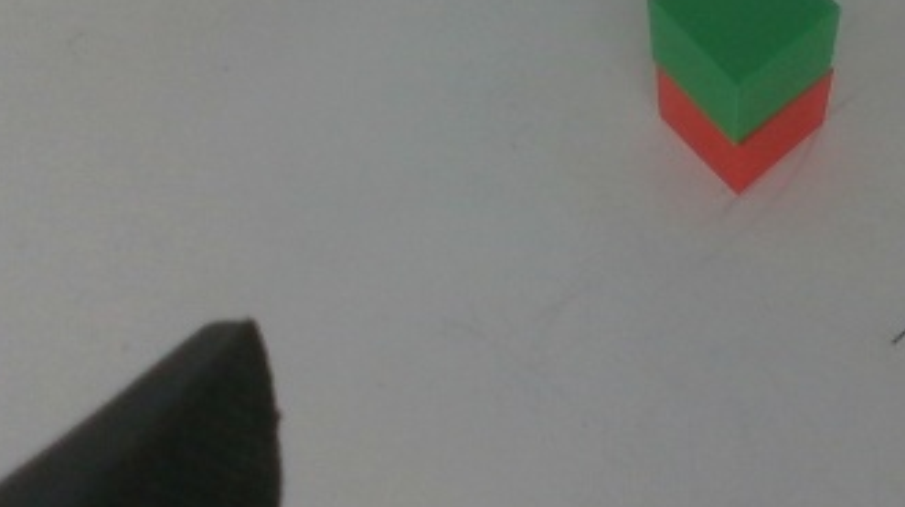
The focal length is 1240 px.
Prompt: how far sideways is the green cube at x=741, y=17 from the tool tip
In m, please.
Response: 0.038 m to the right

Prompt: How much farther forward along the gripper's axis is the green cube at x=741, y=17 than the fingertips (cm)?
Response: about 30.6 cm

